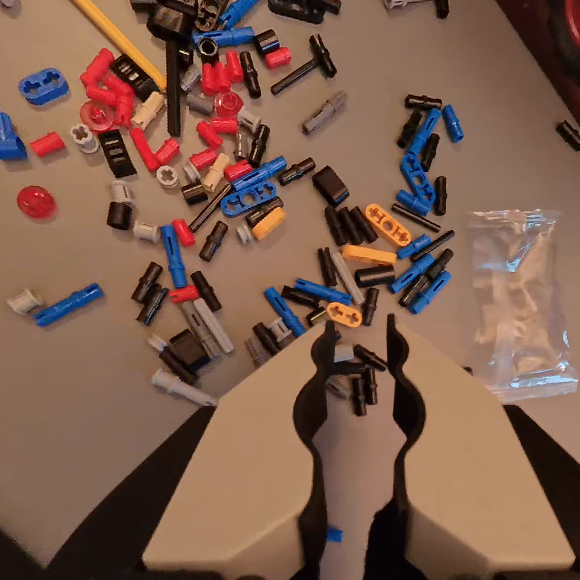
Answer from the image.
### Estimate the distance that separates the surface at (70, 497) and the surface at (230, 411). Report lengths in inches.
around 4 inches

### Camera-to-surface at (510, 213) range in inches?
around 7 inches

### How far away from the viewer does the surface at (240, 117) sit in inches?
around 7 inches

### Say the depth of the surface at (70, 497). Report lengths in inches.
around 6 inches

